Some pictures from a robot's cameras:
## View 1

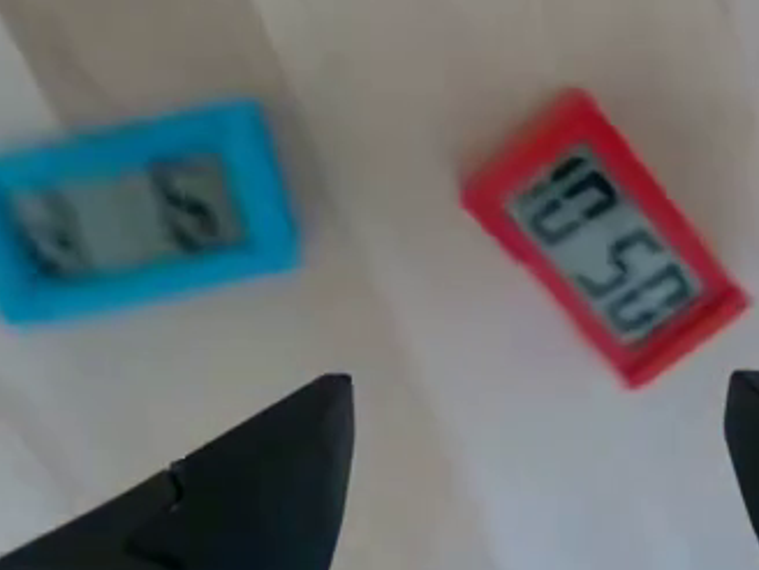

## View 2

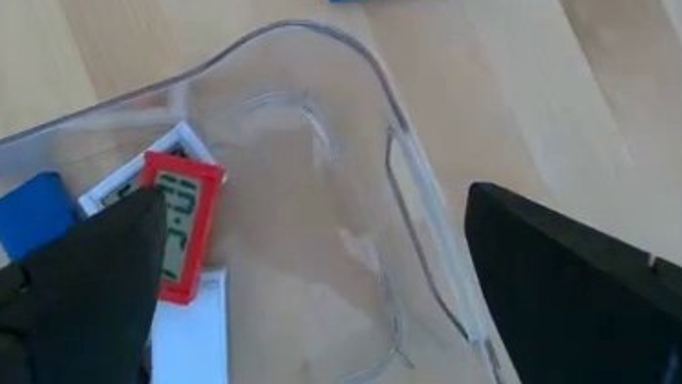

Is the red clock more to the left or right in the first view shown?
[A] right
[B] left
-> [A] right
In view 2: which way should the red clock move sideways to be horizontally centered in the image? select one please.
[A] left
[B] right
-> [B] right
